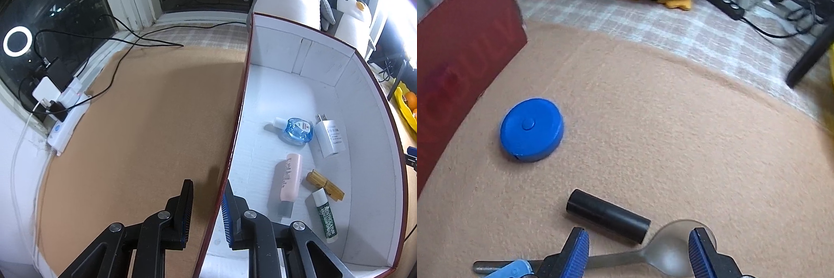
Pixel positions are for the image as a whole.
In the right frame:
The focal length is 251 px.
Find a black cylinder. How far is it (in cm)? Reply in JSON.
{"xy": [608, 216], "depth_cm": 14.7}
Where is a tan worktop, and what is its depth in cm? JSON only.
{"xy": [717, 150], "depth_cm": 18.1}
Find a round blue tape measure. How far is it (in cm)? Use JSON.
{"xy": [531, 129], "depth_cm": 16.7}
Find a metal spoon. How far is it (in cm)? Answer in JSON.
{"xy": [636, 258], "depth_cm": 14.7}
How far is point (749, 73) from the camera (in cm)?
21.3
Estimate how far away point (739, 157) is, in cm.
18.0
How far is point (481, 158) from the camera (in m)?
0.172
